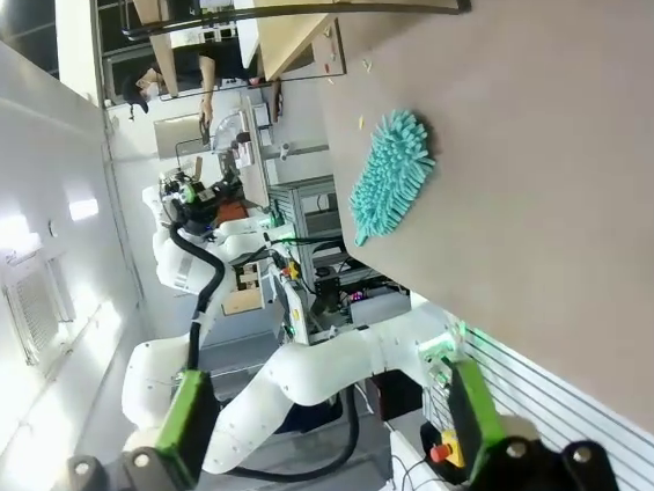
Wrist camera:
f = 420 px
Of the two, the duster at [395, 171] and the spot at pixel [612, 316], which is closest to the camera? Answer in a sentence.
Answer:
Between the duster at [395, 171] and the spot at pixel [612, 316], the one closer to the camera is the spot at pixel [612, 316].
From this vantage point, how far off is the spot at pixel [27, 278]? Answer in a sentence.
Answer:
The picture puts the spot at pixel [27, 278] at a depth of 7.9 feet.
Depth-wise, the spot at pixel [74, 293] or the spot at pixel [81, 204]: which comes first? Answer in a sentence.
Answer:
Looking at the spot at pixel [74, 293] and the spot at pixel [81, 204], the camera sits closer to the spot at pixel [74, 293].
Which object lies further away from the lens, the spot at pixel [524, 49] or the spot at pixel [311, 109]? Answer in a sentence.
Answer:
Of the spot at pixel [524, 49] and the spot at pixel [311, 109], the more remote from the camera is the spot at pixel [311, 109].
